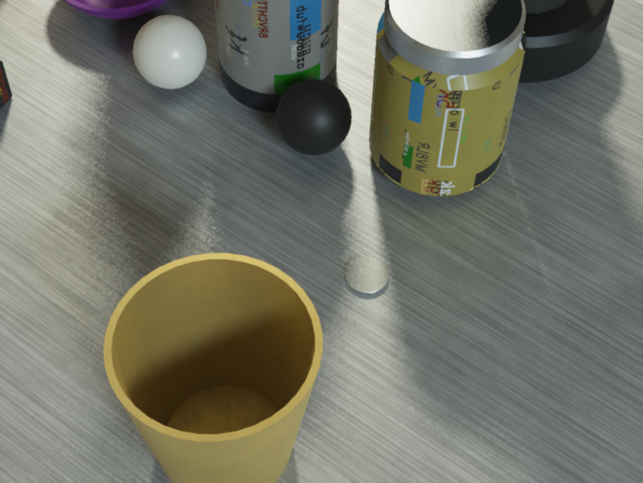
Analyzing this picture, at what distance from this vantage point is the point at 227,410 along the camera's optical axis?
0.528 metres

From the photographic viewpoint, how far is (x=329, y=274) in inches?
22.73

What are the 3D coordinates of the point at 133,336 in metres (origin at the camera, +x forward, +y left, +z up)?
(0.474, 0.076, -0.039)

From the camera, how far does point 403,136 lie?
57.3 cm

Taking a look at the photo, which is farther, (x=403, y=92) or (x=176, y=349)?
(x=403, y=92)

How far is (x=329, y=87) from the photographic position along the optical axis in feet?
1.968

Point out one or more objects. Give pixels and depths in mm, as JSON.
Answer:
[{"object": "jar", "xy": [444, 91], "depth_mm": 537}, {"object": "cup", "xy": [215, 366], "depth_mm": 525}]

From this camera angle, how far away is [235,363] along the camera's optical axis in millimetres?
523

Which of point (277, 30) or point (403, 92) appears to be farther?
point (277, 30)

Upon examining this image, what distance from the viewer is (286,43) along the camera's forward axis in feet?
1.961

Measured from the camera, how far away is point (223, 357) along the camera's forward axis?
521mm

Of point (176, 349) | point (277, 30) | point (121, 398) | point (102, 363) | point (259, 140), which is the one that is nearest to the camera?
point (121, 398)

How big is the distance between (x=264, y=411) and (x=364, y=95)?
20.4 cm

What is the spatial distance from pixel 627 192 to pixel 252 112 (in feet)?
0.672

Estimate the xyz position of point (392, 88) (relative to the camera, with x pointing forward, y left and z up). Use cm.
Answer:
(55.5, -3.4, 7.2)

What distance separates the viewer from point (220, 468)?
0.459 m

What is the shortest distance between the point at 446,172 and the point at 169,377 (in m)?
0.175

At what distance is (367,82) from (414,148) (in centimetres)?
9.2
